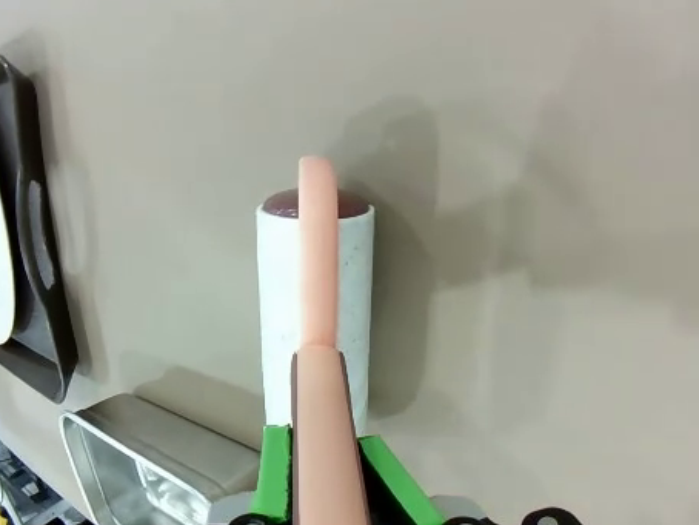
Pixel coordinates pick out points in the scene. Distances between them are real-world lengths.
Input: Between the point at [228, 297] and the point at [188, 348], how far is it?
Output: Roughly 6 cm
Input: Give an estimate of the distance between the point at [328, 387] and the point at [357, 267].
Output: Roughly 6 cm
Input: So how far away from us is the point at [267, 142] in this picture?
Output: Roughly 25 cm
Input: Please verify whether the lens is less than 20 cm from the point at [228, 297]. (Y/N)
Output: N
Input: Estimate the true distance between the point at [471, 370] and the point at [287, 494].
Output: Roughly 12 cm
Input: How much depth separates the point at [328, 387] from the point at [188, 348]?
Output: Roughly 17 cm
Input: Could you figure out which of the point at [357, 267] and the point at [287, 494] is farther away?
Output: The point at [357, 267]
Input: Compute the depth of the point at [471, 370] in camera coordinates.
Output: Roughly 22 cm
